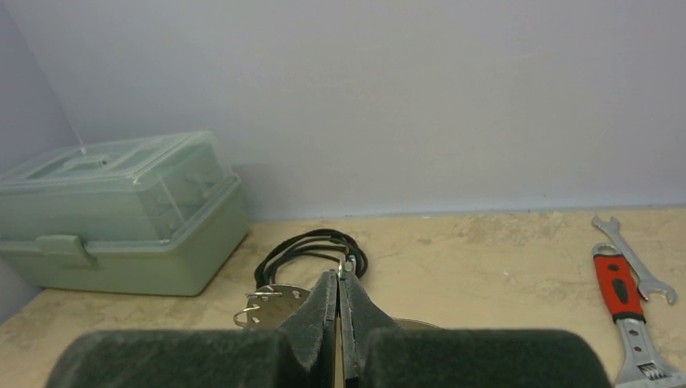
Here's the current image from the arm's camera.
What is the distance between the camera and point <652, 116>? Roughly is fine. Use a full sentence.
Point <652, 116> appears at a camera distance of 56 centimeters.
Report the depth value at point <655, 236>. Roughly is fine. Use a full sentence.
The z-distance from the camera to point <655, 236> is 53 centimeters.
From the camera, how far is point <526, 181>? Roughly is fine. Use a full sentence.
In camera coordinates, point <526, 181> has a depth of 65 centimeters.
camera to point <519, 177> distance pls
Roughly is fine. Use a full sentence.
The depth at point <519, 177> is 65 centimeters.
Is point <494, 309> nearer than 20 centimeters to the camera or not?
Nope
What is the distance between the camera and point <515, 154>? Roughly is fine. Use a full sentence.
The range from the camera to point <515, 154> is 63 centimeters.
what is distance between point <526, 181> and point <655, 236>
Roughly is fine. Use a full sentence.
In the real scene, point <526, 181> and point <655, 236> are separated by 19 centimeters, point to point.
